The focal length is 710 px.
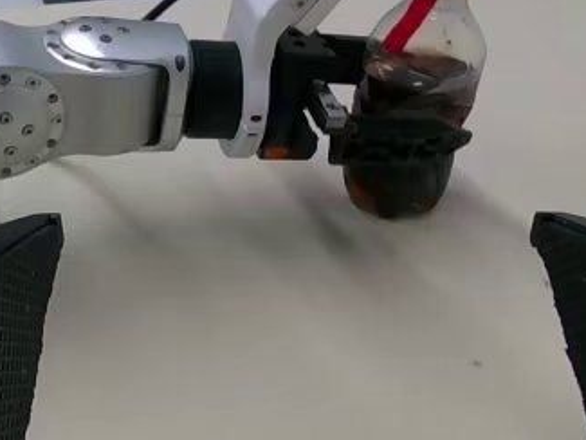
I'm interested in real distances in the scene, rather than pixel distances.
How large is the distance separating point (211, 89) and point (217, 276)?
86mm

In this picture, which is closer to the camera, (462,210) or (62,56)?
(62,56)

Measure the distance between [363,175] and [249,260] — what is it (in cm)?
7.7

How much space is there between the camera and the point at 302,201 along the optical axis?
0.385m

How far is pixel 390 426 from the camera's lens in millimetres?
272

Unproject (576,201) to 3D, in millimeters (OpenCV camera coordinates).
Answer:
(156, -11, 404)

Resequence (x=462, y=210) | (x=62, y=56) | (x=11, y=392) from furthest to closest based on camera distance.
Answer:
(x=462, y=210)
(x=62, y=56)
(x=11, y=392)

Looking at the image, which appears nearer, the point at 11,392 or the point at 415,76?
the point at 11,392

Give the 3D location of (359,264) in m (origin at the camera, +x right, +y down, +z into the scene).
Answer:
(0.032, 0.021, 0.346)

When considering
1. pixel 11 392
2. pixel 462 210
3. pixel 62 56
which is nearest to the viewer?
pixel 11 392

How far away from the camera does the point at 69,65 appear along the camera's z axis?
10.61 inches

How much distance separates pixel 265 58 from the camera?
306 mm

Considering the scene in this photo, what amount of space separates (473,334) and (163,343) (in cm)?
13.3

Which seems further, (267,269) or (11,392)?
(267,269)

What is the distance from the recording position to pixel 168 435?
25.9 centimetres

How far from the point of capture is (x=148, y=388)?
27.4cm

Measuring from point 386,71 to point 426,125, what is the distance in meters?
0.033

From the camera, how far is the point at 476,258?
0.356 meters

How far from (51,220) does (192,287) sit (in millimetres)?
224

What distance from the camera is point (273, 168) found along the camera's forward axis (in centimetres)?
41.0

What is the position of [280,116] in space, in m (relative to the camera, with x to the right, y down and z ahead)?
(-0.006, -0.049, 0.329)

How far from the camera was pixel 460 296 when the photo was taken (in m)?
0.333

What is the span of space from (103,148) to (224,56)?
67 mm
